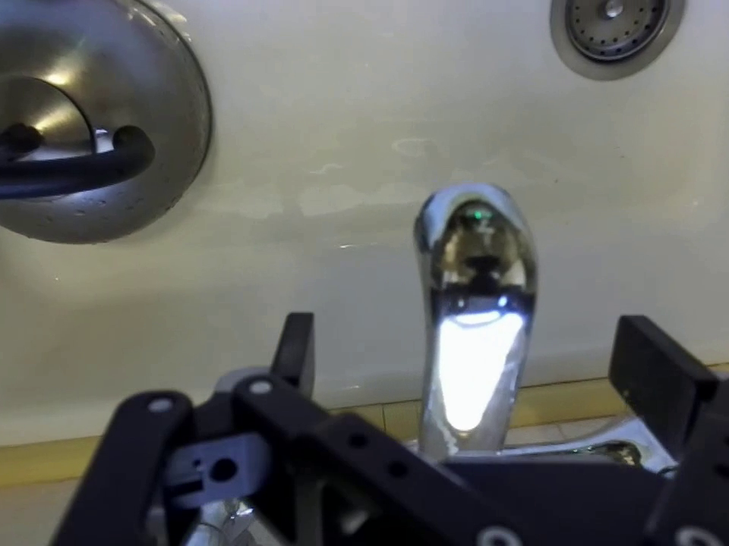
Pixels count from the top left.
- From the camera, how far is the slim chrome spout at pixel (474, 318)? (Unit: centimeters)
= 13.9
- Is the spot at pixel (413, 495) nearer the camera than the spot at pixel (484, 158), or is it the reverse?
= spot at pixel (413, 495)
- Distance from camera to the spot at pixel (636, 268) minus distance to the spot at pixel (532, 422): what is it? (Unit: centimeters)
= 9.7
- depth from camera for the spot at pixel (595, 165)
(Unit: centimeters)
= 50.8
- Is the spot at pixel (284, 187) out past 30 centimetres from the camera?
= Yep
